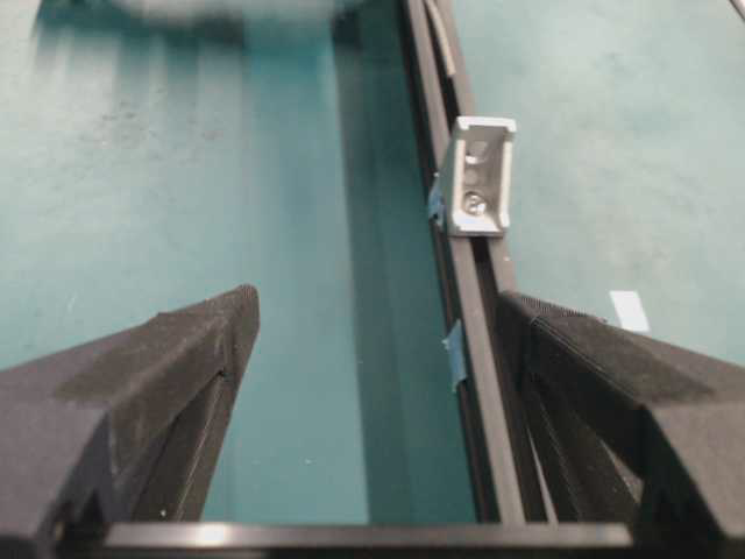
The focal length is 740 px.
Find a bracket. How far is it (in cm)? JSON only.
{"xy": [480, 178], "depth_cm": 25.2}
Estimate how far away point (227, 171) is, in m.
0.294
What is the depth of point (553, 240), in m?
0.298
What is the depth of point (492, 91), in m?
0.348
